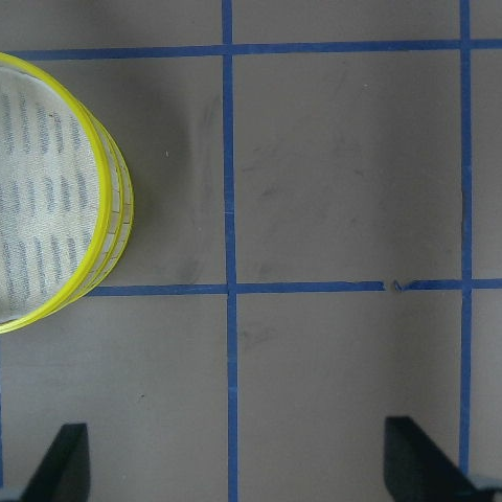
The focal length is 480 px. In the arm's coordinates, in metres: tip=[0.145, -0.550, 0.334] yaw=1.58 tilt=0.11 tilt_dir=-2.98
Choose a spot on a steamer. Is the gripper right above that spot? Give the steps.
Steamer: pixel (107, 158)
Spot straight below the gripper: (215, 312)
Error right in the image: about -0.084 m
Error up in the image: about 0.133 m
Image right, in the arm's axes = (cos(yaw), sin(yaw)) = (cos(1.58), sin(1.58)) = (-0.009, 1.000)
Image up, in the arm's axes = (-sin(yaw), cos(yaw)) = (-1.000, -0.009)
Move = error right * image right + error up * image up = -0.084 * (-0.009, 1.000) + 0.133 * (-1.000, -0.009) = (-0.132, -0.085) m
New position = tip + move = (0.145, -0.550) + (-0.132, -0.085) = (0.013, -0.635) m
Length of the move = sqrt((-0.132)^2 + (-0.085)^2) = 0.157 m
Lined up (within 0.02 m)? 0.157 >= 0.02, so no
